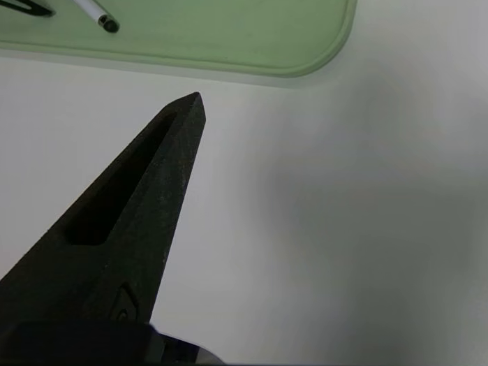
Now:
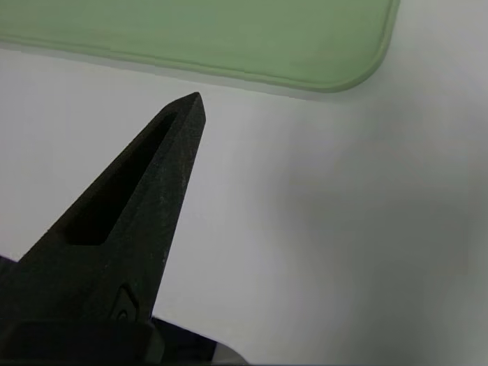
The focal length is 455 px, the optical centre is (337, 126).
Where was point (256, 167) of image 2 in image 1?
[222, 161]
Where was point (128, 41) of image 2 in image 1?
[82, 35]
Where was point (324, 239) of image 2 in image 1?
[296, 231]
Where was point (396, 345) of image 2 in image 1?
[373, 335]
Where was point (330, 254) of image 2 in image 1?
[302, 246]
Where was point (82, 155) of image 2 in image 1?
[42, 158]
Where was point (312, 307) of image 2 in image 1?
[286, 301]
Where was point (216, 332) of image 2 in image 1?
[189, 332]
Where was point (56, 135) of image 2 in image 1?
[13, 139]
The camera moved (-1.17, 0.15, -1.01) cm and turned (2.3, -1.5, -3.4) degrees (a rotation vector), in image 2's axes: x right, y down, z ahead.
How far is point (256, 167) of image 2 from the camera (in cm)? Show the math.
Same point in image 1: (222, 161)
Lens distortion: small
Without the rotation = (222, 161) rotated by (-2.3, 1.5, 3.4) degrees = (232, 173)
Parallax in x = 232 - 256 = -24 px
Pixels from centre = 232 - 337 = -105 px
Depth = (focal length · move right - pixels from centre · move ahead) / parallax = (455 · (-1.17) - (-105) · (-1.01)) / (-24) = (-532.35 - 106.05) / (-24) = -638.4 / (-24) = 26.6 cm
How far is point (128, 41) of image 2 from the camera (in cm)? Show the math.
Same point in image 1: (82, 35)
Lens distortion: small
Without the rotation = (82, 35) rotated by (-2.3, 1.5, 3.4) degrees = (104, 41)
Parallax in x = 104 - 128 = -24 px
Pixels from centre = 104 - 337 = -233 px
Depth = (focal length · move right - pixels from centre · move ahead) / parallax = (455 · (-1.17) - (-233) · (-1.01)) / (-24) = (-532.35 - 235.33) / (-24) = -767.68 / (-24) = 32.0 cm
